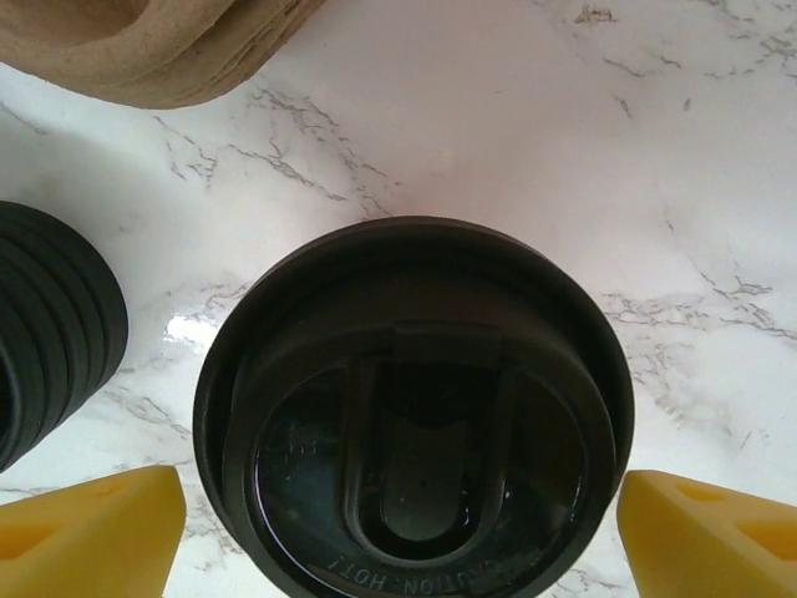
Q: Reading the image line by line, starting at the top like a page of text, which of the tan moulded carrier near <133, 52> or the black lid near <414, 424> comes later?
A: The black lid
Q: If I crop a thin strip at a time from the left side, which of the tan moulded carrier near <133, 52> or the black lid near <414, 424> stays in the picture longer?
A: The black lid
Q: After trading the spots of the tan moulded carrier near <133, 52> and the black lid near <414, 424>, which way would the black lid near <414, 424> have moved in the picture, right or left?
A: Left
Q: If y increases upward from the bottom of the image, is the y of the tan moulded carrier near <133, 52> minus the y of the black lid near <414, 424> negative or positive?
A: Positive
